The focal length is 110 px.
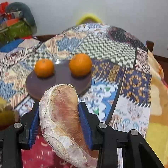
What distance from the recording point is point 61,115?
0.102 m

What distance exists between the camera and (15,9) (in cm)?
113.9

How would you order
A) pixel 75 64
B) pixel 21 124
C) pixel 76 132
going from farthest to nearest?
pixel 75 64 → pixel 76 132 → pixel 21 124

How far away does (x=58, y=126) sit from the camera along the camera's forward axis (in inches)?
3.50

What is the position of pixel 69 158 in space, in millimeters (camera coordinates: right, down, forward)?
(-8, 63, 76)

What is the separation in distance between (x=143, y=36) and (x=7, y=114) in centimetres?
162.2

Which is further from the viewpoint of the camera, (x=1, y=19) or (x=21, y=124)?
(x=1, y=19)

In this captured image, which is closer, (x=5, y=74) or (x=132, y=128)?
(x=132, y=128)

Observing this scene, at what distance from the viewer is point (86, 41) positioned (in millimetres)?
520

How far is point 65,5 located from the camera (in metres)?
1.195

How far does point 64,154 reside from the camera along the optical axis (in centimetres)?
7.6

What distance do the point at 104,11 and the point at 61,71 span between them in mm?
1252

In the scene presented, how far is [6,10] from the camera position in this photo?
115.1 cm

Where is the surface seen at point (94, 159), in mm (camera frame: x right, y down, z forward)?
(13, 68, 83)

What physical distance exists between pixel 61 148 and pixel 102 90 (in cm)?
21.7

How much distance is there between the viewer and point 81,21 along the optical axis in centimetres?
132.1

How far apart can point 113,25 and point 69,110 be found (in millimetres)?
1469
